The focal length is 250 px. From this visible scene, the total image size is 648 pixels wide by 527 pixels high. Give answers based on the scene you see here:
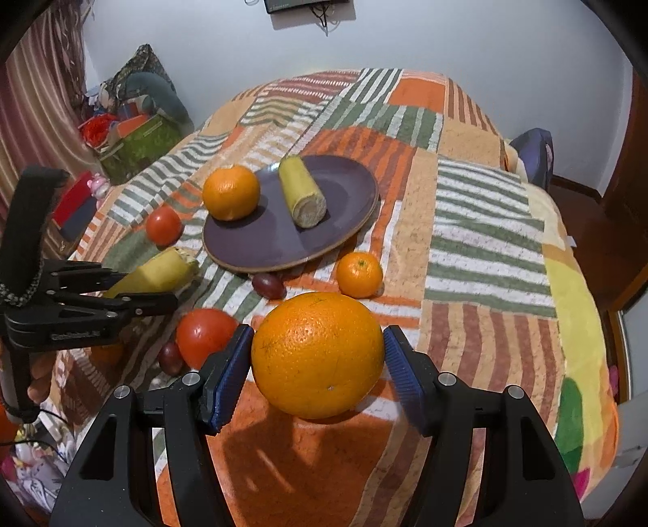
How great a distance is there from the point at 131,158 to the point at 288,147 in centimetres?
132.8

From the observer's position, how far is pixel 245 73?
1040 mm

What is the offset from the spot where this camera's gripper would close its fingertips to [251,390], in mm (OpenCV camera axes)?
(-43, 42, 14)

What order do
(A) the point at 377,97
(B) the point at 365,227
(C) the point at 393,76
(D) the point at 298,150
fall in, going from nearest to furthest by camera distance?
(B) the point at 365,227 < (D) the point at 298,150 < (A) the point at 377,97 < (C) the point at 393,76

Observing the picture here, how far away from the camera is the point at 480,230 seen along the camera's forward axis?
0.187 meters

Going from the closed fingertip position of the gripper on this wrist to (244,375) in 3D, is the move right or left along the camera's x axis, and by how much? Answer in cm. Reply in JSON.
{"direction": "left", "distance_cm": 3.2}

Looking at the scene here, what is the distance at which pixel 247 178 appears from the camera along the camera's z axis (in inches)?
9.74

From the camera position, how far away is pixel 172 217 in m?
0.274

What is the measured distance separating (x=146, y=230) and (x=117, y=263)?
59mm

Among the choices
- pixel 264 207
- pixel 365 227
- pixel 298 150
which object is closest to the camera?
pixel 365 227

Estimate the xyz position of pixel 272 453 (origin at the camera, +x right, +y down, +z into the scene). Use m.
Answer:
(-0.025, 0.105, 0.113)

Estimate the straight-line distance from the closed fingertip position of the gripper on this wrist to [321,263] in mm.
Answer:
88

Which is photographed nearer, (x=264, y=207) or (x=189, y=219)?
(x=264, y=207)

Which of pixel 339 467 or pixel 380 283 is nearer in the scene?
pixel 339 467

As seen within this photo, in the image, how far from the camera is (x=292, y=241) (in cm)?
23.3

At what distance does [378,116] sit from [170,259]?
38.8 cm

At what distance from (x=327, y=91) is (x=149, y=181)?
424 millimetres

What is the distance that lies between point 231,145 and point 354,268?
38.9 centimetres

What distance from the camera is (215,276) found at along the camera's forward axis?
21.7 cm

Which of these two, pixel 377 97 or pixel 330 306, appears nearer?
pixel 330 306

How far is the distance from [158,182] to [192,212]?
0.162 meters

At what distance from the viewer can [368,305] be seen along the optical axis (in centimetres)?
17.3

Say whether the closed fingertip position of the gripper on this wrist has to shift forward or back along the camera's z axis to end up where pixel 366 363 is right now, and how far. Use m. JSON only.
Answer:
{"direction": "back", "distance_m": 0.029}

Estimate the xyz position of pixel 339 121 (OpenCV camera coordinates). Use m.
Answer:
(0.041, -0.257, 0.386)

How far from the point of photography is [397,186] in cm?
25.2

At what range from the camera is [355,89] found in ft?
1.427

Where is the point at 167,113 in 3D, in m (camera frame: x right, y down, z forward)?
(-0.933, -0.970, 1.143)
